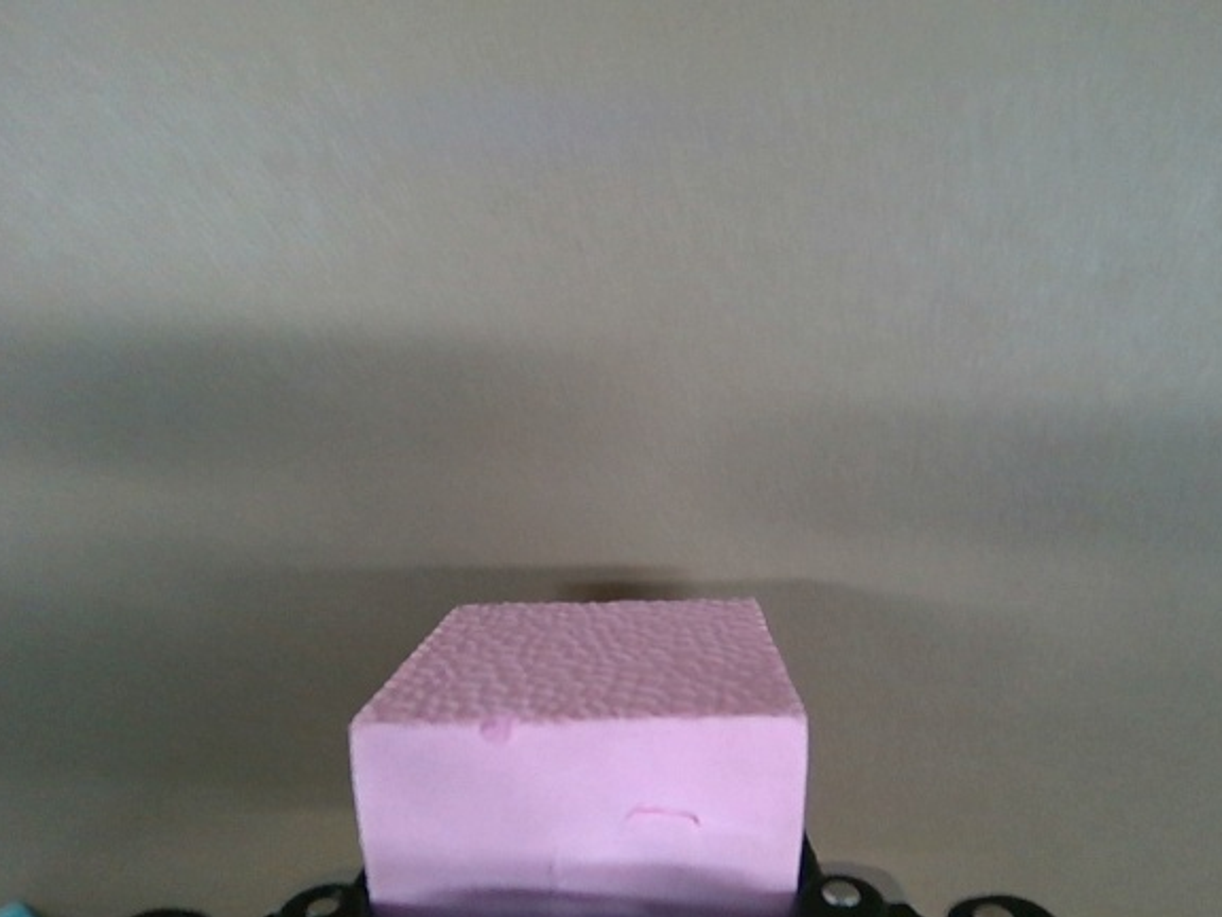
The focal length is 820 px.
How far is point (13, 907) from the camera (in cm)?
22.7
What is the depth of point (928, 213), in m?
0.18
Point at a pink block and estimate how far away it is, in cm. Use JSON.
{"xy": [614, 748], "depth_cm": 11.0}
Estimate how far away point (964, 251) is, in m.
0.18
